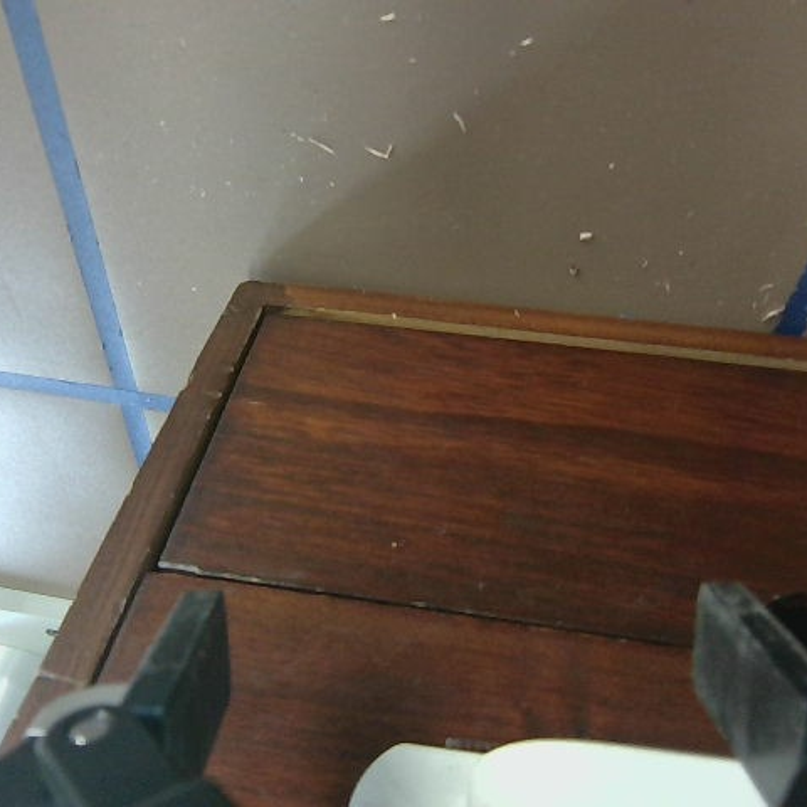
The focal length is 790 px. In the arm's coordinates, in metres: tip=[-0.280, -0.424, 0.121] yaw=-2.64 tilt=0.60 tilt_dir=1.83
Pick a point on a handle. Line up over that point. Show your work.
Handle: pixel (528, 775)
Where the gripper would land: (510, 245)
Gap right in the image ≈ 0.018 m
Gap up in the image ≈ -0.032 m
Image right, in the arm's axes = (cos(yaw), sin(yaw)) = (cos(-2.64), sin(-2.64)) = (-0.877, -0.481)
Image up, in the arm's axes = (-sin(yaw), cos(yaw)) = (0.481, -0.877)
Move = gap right · image right + gap up · image up = 0.018 · (-0.877, -0.481) + (-0.032) · (0.481, -0.877) = (-0.031, 0.019) m
Target = tip + move = (-0.280, -0.424) + (-0.031, 0.019) = (-0.311, -0.405) m
Length of the move = √((-0.031)² + 0.019²) = 0.036 m
Lined up before the move (within 0.02 m)? 0.036 ≥ 0.02, so no
